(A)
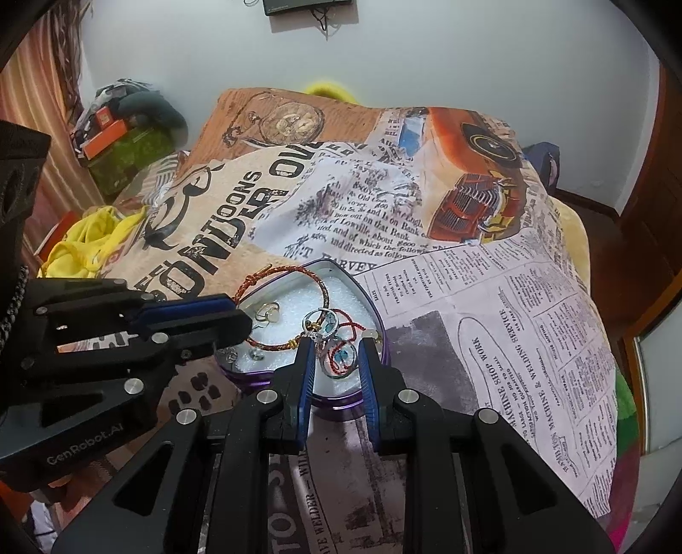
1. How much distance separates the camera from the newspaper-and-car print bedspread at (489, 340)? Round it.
15cm
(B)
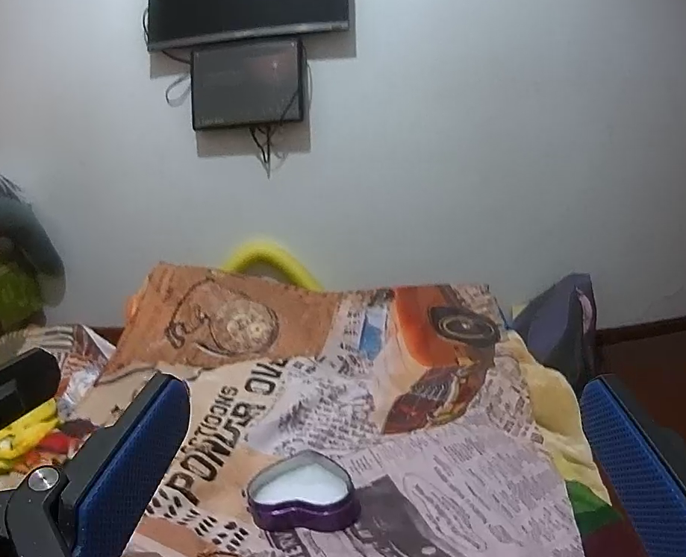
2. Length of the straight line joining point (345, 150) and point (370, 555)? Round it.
141cm
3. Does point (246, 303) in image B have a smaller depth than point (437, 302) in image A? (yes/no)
No
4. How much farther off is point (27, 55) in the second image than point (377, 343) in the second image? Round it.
55cm
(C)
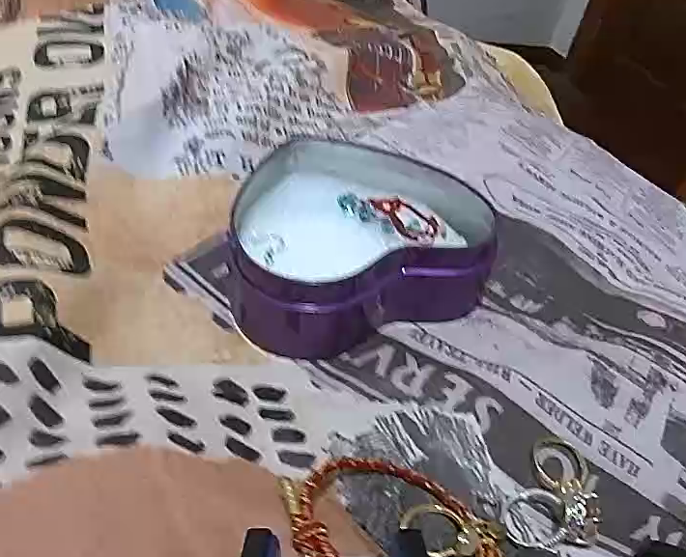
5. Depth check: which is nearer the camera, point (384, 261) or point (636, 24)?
Point (384, 261)
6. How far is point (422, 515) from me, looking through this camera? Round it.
16cm
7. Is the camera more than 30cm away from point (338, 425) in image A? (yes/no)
No
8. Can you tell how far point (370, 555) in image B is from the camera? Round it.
34cm
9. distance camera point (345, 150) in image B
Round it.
158cm
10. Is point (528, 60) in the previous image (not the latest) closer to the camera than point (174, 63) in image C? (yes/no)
No
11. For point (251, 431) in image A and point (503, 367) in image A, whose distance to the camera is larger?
Point (503, 367) in image A
